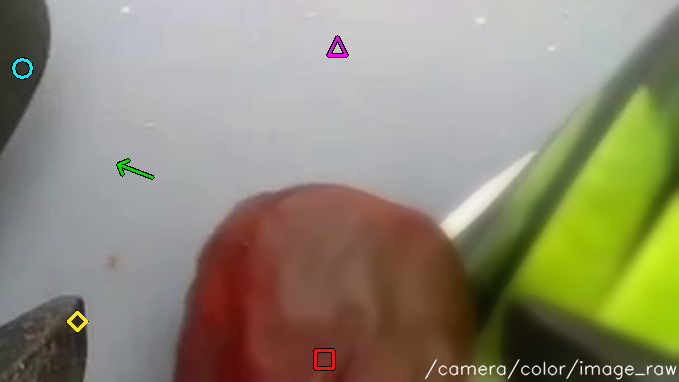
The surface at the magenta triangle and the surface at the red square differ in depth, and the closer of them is the surface at the red square.
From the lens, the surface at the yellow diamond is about 10 cm away.
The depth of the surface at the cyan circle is 15 cm.
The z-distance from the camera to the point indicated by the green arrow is 19 cm.
